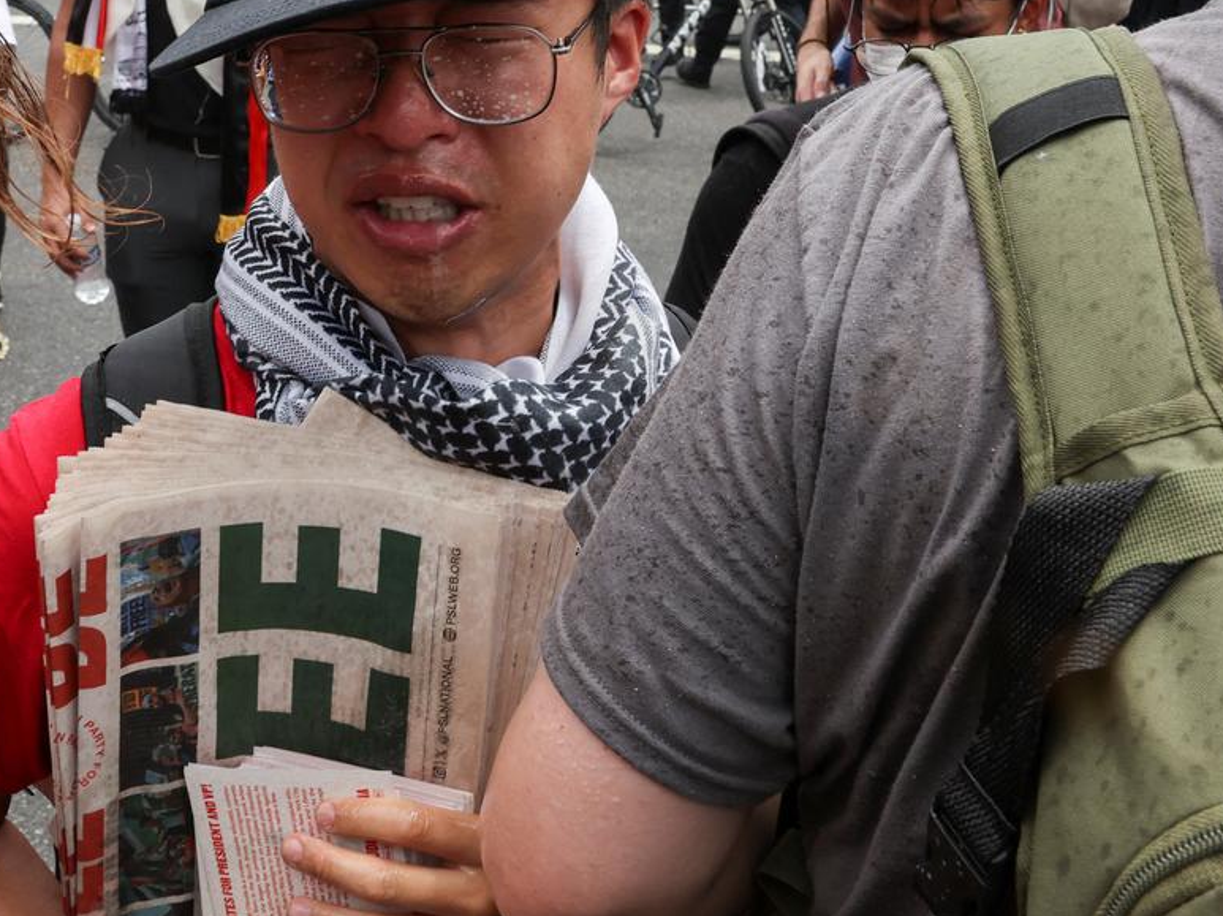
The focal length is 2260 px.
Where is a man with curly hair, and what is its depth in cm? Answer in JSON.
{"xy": [152, 0], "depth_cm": 285.6}
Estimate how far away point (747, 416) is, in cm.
77.3
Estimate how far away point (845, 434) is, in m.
0.754
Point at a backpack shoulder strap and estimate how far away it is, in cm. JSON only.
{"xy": [1094, 255], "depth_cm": 71.3}
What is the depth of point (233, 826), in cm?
97.1
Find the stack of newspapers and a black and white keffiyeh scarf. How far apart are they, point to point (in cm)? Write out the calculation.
Stack of newspapers: pixel (263, 666), depth ≈ 96.0 cm
Black and white keffiyeh scarf: pixel (450, 391), depth ≈ 104.7 cm
Offset across the image ≈ 13.9 cm
Depth offset = 104.7 - 96.0 = 8.7 cm
Distance = √(offset across the image² + depth offset²) = √(13.9² + 8.7²) = 16.4 cm
